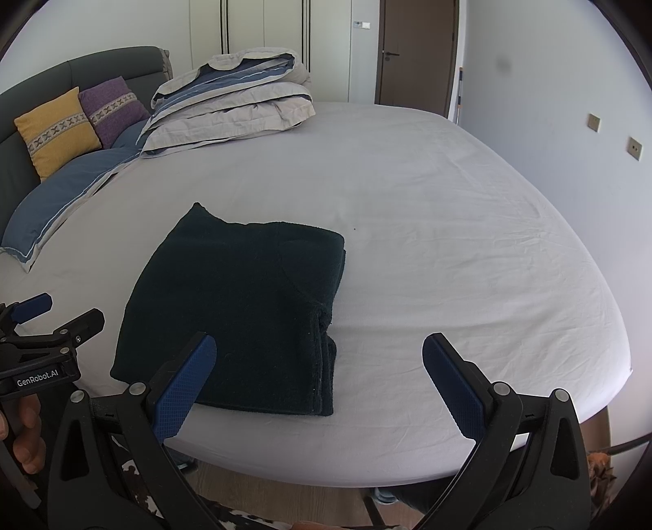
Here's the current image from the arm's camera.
Q: What depth would a depth sensor at the camera report for the surface at x=286, y=484? Report lengths in inches.
A: 7.3 in, roughly.
Q: Let me know the depth of the surface at x=170, y=370. Report lengths in inches.
A: Approximately 3.1 in.
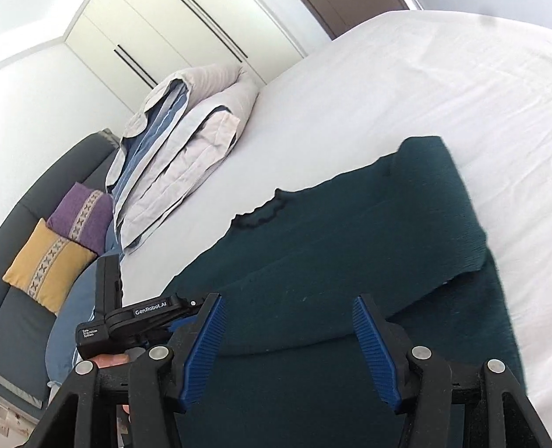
Q: What depth would a depth sensor at the camera report for the surface at x=310, y=204? Report lengths in inches.
A: 14.2 in, roughly.
Q: Let me know the depth of the surface at x=385, y=260. Report lengths in inches.
A: Approximately 8.9 in.
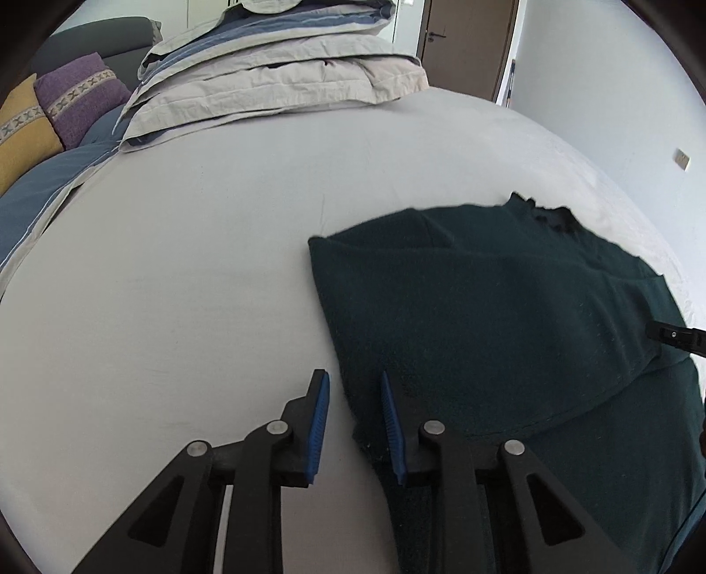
Q: What depth would a depth sensor at the camera report for the surface at x=509, y=102? Report lengths in inches.
A: 73.1 in, roughly.
Q: Let me know the depth of the surface at x=302, y=209. Report lengths in inches.
A: Approximately 9.3 in.
